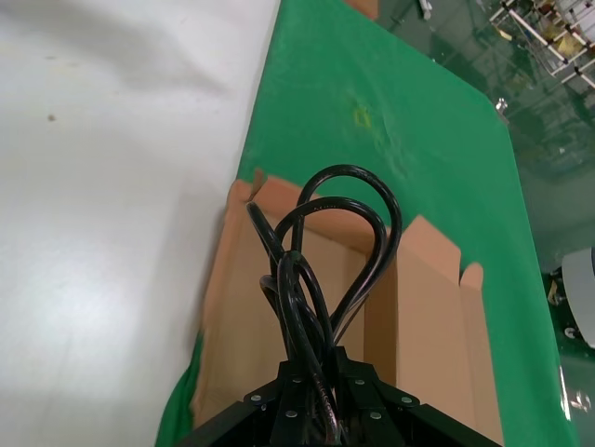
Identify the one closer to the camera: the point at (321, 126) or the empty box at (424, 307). the empty box at (424, 307)
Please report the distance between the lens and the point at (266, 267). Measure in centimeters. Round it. roughly 40 cm
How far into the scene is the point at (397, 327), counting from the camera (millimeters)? roughly 393 mm
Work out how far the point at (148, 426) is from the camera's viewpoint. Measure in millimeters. roughly 294 mm
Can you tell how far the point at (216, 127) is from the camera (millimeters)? roughly 450 mm
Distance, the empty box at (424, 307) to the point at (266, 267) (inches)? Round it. roughly 8 in
